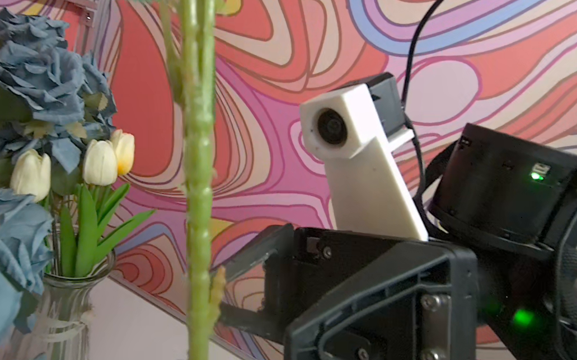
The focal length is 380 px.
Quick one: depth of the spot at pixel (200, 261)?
0.076 m
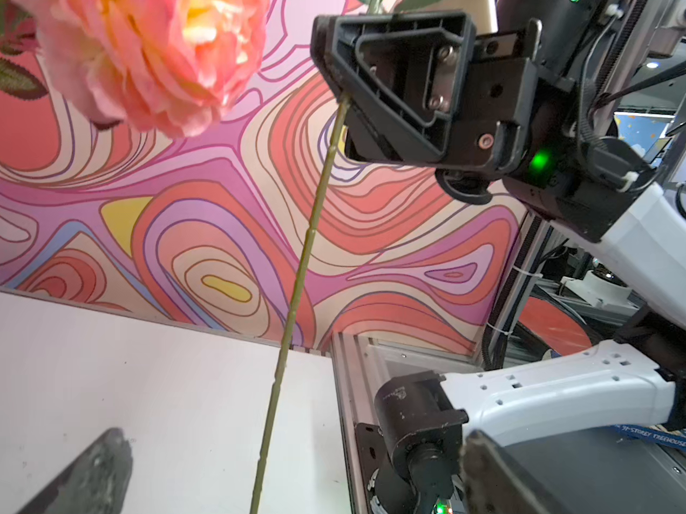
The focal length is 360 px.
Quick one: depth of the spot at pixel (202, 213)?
0.579 m
